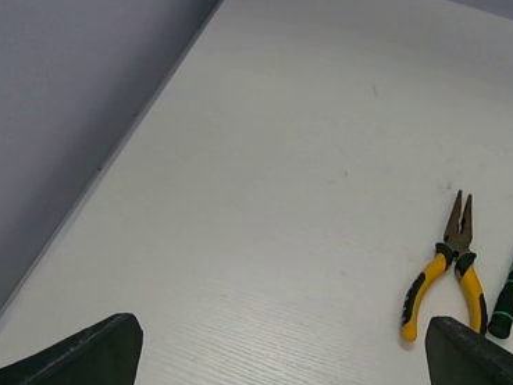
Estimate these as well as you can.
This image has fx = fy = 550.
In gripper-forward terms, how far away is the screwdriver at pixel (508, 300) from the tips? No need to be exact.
17 centimeters forward.
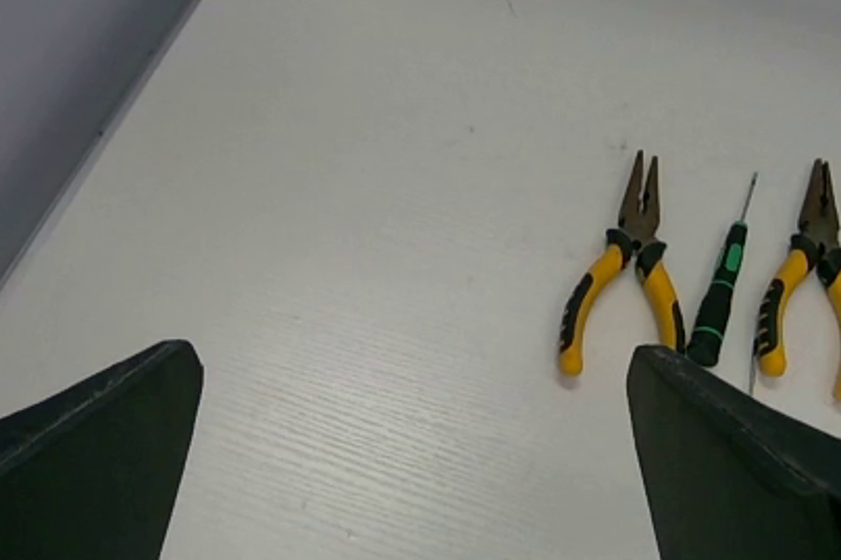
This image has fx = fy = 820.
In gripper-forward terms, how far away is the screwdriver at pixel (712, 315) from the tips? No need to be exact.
18 centimeters forward.
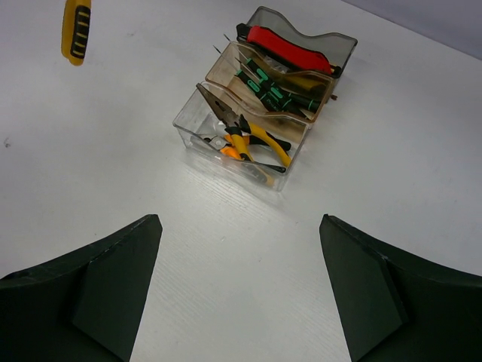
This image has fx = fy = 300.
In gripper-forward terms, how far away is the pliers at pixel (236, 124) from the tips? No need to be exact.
23 centimeters forward.
